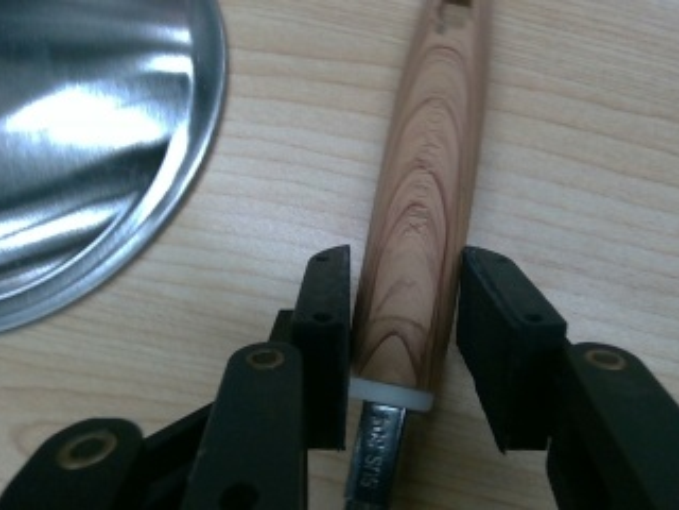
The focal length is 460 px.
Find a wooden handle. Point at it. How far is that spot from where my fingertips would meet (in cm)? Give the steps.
Where the fingertips would meet: at (402, 290), depth ~ 11.2 cm
Wooden handle: at (425, 188), depth ~ 9.3 cm
Ahead = object depth - fingertip depth = 9.3 - 11.2 = -1.9 cm
Right of the fingertips ~ 0.3 cm
Down from the fingertips ~ -2.2 cm
Distance = sqrt(ahead**2 + right**2 + down**2) = sqrt((-1.9)**2 + 0.3**2 + (-2.2)**2) = 2.9 cm
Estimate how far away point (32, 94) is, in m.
0.123
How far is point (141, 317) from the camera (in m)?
0.120
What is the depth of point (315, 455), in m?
0.111
